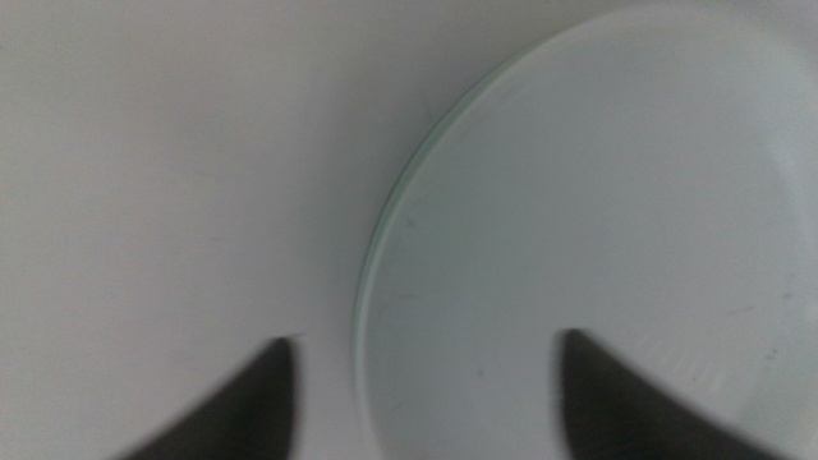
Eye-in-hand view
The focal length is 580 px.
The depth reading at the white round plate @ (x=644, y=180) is 200 mm.
